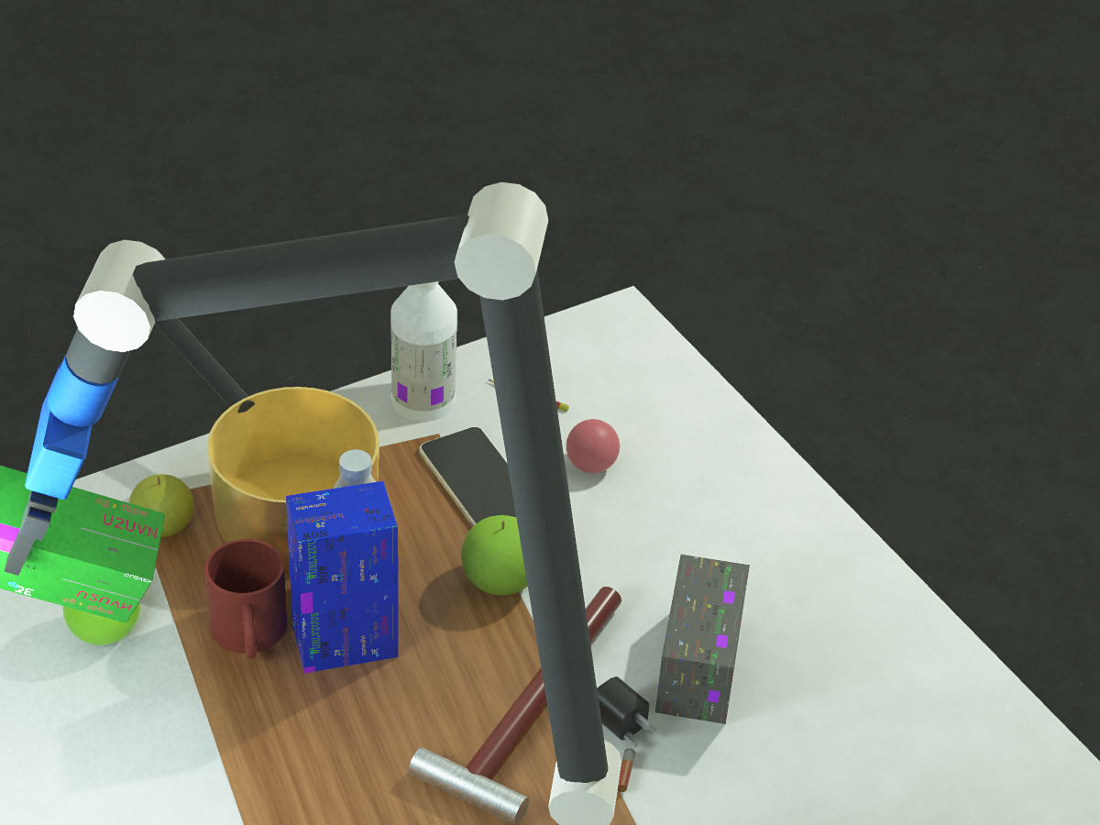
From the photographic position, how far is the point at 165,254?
12.776ft

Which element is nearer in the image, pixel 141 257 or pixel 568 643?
pixel 141 257

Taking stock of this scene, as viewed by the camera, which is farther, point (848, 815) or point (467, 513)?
point (467, 513)

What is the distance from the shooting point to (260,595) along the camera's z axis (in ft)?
6.596

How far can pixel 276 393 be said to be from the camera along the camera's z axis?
2200 mm

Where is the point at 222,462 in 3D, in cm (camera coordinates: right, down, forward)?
(-33.4, 5.1, 219.2)

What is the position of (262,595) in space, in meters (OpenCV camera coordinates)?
(-0.269, 0.171, 2.012)

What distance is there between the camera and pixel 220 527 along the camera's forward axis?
2.164 metres

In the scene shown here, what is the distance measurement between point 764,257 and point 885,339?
30.1cm

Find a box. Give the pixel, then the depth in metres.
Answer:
[344, 576], 1.968 metres

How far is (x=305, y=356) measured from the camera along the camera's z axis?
3.701m

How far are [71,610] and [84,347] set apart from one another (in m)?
0.579

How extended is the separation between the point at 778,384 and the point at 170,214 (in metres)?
1.174

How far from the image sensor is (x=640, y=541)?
2.195 m

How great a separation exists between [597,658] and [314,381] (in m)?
1.665

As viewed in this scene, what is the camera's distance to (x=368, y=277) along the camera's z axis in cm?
142.5

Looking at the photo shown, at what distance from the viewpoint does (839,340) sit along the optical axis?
3796mm

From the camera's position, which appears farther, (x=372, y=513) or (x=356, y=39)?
(x=356, y=39)

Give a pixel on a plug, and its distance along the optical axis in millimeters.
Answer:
(623,710), 1976 millimeters
